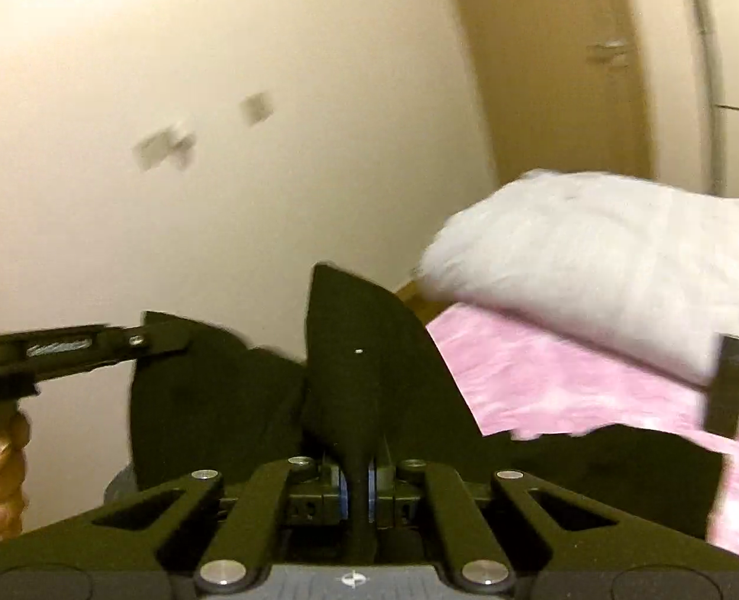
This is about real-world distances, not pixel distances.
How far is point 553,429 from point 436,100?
1.73 meters

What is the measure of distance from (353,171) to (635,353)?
1.32 meters

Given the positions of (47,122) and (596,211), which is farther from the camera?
(47,122)

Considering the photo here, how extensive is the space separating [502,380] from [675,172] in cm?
155.1

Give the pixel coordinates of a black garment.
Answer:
[218,392]

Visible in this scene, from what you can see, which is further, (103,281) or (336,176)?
(336,176)

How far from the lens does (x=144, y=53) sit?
43.62 inches

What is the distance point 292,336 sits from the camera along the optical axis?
1695 mm

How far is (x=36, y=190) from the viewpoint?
0.99 metres

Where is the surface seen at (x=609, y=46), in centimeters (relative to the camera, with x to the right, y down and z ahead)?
(102.9, -111.5, 146.8)

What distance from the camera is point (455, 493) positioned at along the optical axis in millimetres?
82

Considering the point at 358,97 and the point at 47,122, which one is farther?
the point at 358,97

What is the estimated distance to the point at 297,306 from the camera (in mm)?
1683

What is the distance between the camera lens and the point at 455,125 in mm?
2026

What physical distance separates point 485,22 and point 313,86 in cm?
102.2

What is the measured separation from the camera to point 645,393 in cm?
60.3

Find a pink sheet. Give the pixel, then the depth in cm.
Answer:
(565,380), 68.0 cm

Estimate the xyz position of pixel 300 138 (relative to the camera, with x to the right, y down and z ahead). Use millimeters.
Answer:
(-247, -598, 1536)

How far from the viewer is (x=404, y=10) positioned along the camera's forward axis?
169.4 centimetres
